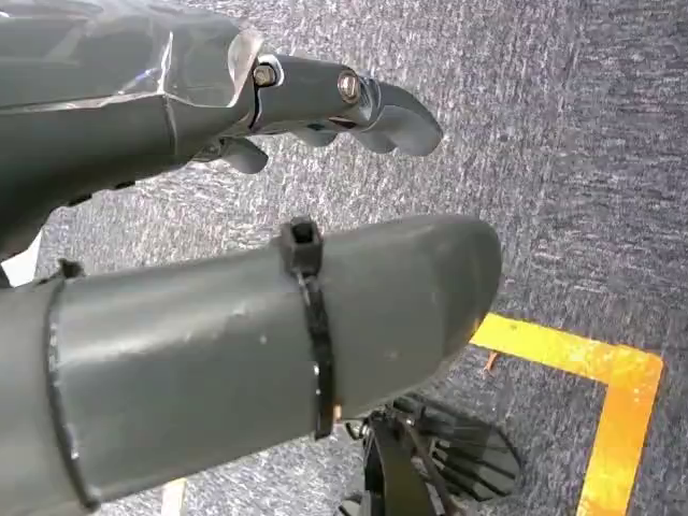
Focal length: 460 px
the spot at 645,355 distance to camera:
53.2cm
distance between the spot at 438,39 and the spot at 645,355:
48.9cm
distance camera to the spot at 588,229:
56.4cm
lens-to-spot at 438,39 distance:
66.2cm
sensor-to-spot at 531,340 distance:
58.7cm
the spot at 476,174 z distance from camera:
62.9cm
true distance the spot at 476,174 to the spot at 588,229:
15.4cm
